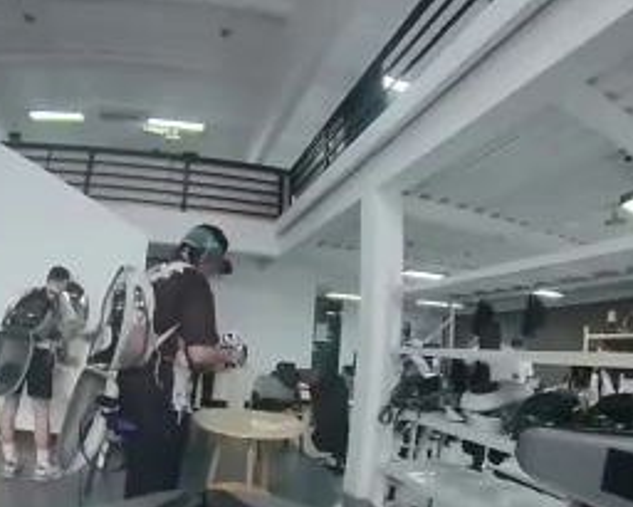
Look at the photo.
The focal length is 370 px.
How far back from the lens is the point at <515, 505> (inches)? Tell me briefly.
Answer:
The point at <515, 505> has a depth from the camera of 79.3 in.
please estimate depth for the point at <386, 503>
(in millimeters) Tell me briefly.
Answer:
In this image, the depth of the point at <386, 503> is roughly 3054 mm.
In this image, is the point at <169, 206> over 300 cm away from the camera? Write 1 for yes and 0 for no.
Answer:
1
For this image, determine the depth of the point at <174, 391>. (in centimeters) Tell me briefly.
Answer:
The point at <174, 391> lies at roughly 137.2 cm from the camera.
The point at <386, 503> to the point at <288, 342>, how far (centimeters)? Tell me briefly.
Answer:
The straight-line distance between the point at <386, 503> and the point at <288, 342> is 406.3 cm.
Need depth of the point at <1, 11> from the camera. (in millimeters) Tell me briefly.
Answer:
Relative to the camera, the point at <1, 11> sits at a depth of 4515 mm.
